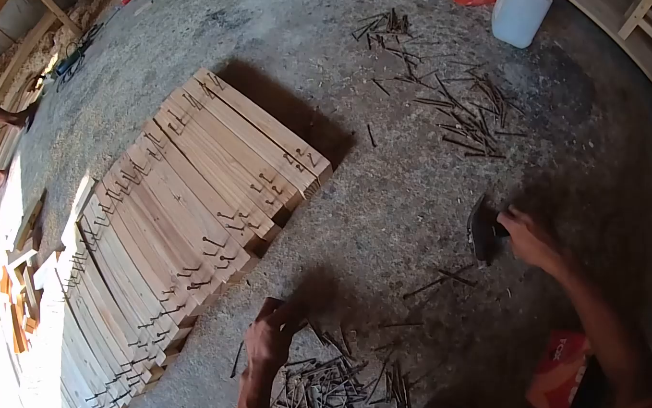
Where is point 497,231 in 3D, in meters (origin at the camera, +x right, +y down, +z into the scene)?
(0.313, 0.045, 0.473)

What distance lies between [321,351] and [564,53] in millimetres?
1044

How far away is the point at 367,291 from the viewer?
491 millimetres

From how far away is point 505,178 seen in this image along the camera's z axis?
1.676 ft

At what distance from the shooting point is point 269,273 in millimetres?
527

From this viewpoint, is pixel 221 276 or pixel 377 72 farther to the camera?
pixel 377 72

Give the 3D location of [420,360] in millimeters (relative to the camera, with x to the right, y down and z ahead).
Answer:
(162, 273, 445)

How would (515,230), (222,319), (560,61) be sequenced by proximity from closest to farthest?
1. (515,230)
2. (222,319)
3. (560,61)

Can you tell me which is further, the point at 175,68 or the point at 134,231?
the point at 175,68

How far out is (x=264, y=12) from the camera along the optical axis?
2.457ft

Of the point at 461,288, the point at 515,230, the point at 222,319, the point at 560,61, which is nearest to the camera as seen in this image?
the point at 515,230

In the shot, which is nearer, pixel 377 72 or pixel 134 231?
pixel 134 231

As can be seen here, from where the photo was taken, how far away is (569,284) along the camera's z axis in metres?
0.301

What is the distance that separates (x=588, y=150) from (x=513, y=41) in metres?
0.351

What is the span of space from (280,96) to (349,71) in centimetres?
16.4

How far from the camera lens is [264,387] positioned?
0.375 m

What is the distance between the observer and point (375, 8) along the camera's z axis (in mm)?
692

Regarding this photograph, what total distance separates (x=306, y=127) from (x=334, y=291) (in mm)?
324

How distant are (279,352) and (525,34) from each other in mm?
907

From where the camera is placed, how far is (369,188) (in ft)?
1.769

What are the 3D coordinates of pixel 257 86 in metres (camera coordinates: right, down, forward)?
(-0.164, -0.277, 0.643)

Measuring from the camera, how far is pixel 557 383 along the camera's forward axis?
30.9 cm

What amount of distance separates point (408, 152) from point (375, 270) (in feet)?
0.769
